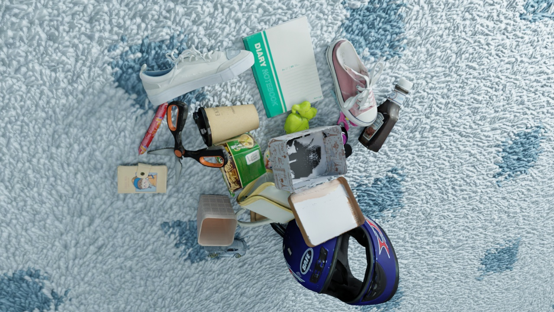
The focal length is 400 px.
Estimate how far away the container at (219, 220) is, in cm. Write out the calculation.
Edges: (216, 194), (216, 246)
Physical span ≈ 13.2 cm
Span in the image = 246 - 194 = 52 px
Distance from the camera = focal length × physical span / span in the image = 400 × 13.2 / 52 = 101.5 cm
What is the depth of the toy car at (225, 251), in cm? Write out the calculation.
Edges: (204, 248), (246, 248)
Physical span ≈ 12.0 cm
Span in the image = 246 - 204 = 42 px
Distance from the camera = focal length × physical span / span in the image = 400 × 12.0 / 42 = 114.3 cm
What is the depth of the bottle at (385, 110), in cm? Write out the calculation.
Edges: (408, 80), (366, 147)
Physical span ≈ 20.4 cm
Span in the image = √((408 - 366)² + (147 - 80)²) = 79 px
Distance from the camera = focal length × physical span / span in the image = 400 × 20.4 / 79 = 103.3 cm
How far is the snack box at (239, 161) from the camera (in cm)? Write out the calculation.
Edges: (227, 140), (245, 186)
Physical span ≈ 11.9 cm
Span in the image = √((245 - 227)² + (186 - 140)²) = 49 px
Distance from the camera = focal length × physical span / span in the image = 400 × 11.9 / 49 = 97.1 cm
